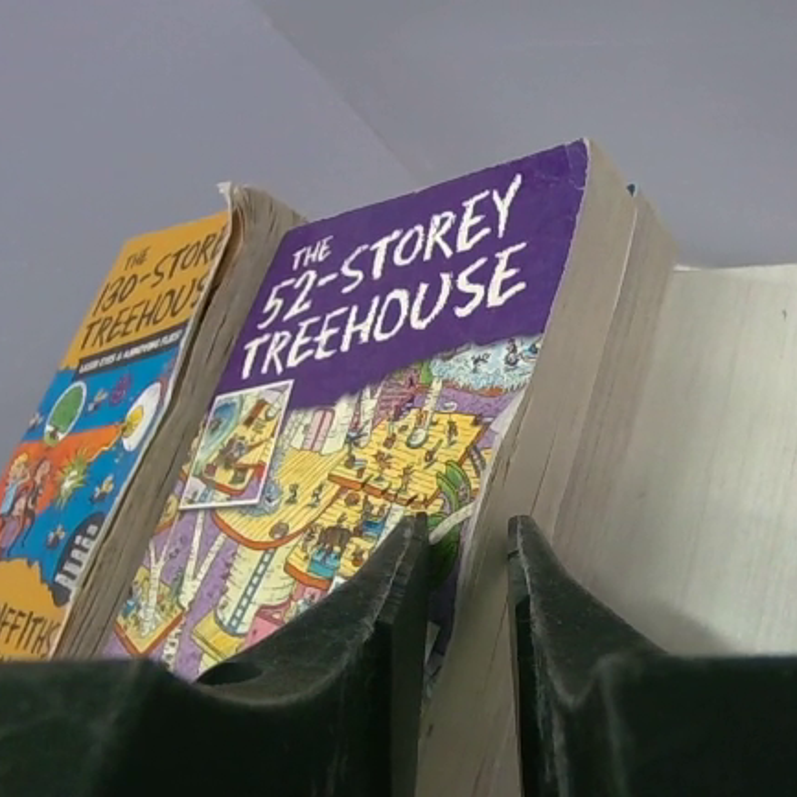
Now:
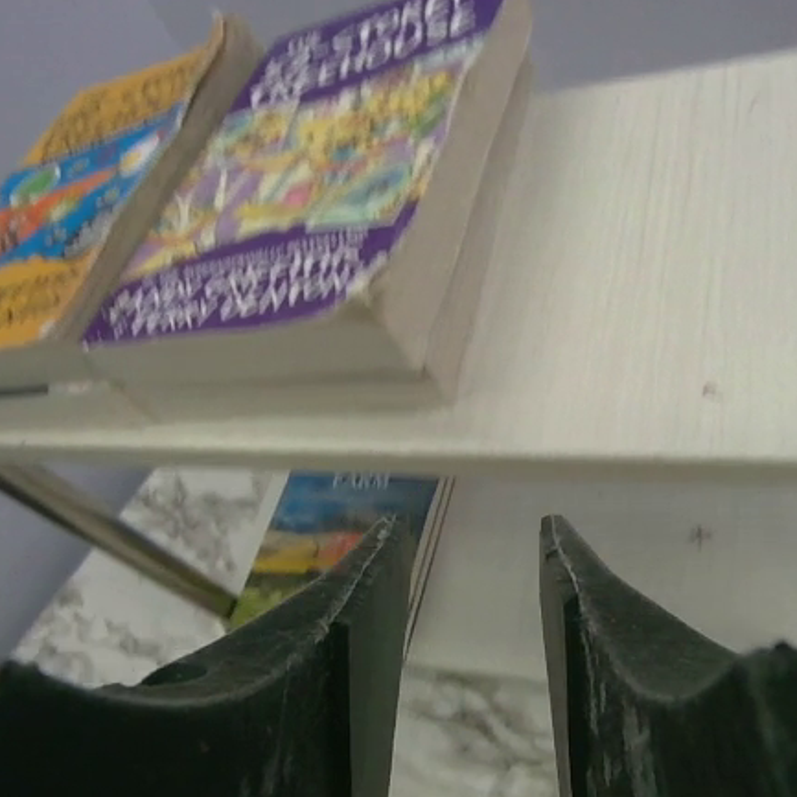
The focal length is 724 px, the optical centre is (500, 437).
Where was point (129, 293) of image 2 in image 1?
hidden
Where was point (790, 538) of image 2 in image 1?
out of view
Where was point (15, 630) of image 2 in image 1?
hidden
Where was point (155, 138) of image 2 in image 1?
[159, 389]
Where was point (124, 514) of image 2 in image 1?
hidden
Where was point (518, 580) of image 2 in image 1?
hidden
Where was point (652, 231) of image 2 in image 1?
out of view
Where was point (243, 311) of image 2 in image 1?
out of view
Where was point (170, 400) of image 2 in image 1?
out of view
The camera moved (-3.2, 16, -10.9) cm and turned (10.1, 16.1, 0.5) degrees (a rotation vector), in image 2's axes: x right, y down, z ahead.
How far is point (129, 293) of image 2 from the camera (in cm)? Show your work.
In image 1: hidden, so can't triangulate
Depth ≈ 25.8 cm
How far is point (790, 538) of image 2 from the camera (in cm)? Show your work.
In image 1: out of view, so can't triangulate
Depth ≈ 47.3 cm
